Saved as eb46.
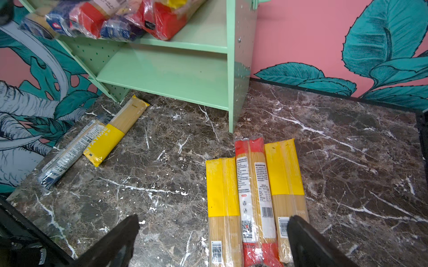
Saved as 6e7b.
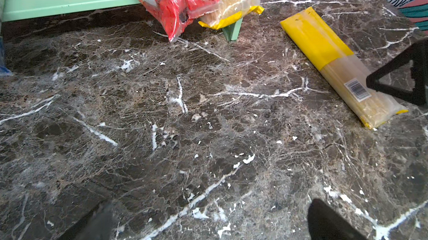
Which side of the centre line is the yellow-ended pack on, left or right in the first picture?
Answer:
left
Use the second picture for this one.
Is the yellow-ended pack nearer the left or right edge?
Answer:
right
